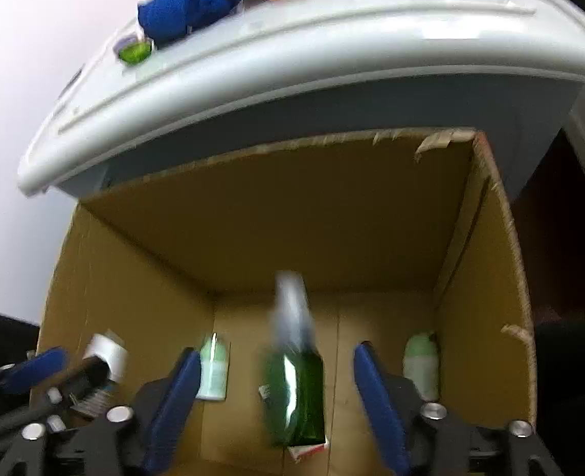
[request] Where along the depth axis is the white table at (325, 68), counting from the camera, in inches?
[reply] 6.5
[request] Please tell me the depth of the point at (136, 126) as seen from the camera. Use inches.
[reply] 7.9
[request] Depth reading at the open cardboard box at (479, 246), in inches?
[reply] 7.4
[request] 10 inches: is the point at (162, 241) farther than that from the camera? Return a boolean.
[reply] True
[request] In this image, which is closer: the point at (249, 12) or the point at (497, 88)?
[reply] point at (497, 88)
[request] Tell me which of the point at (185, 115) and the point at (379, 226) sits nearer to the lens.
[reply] point at (185, 115)
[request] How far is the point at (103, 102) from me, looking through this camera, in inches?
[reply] 9.7
